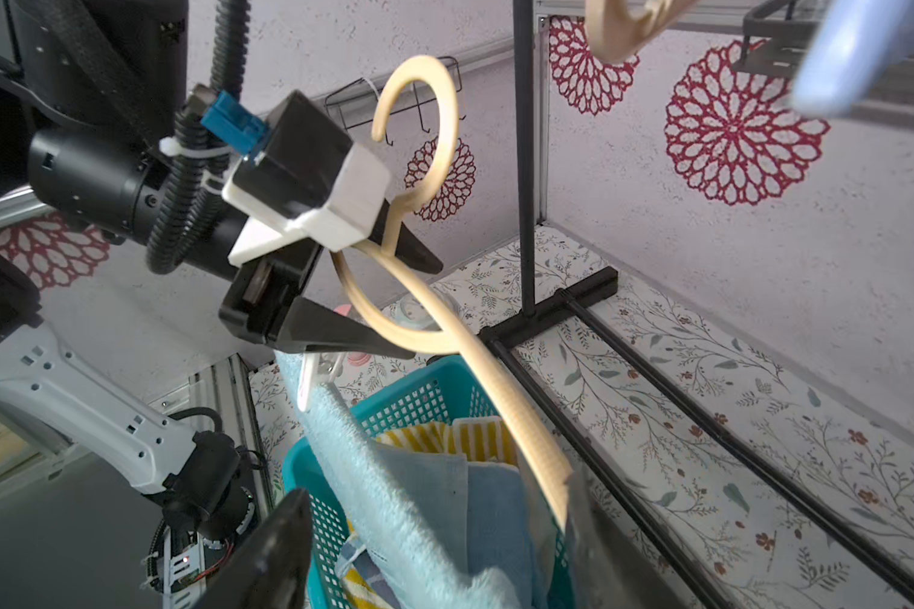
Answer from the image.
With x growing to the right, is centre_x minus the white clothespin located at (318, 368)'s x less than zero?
No

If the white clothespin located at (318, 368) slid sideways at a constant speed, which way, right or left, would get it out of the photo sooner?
Left

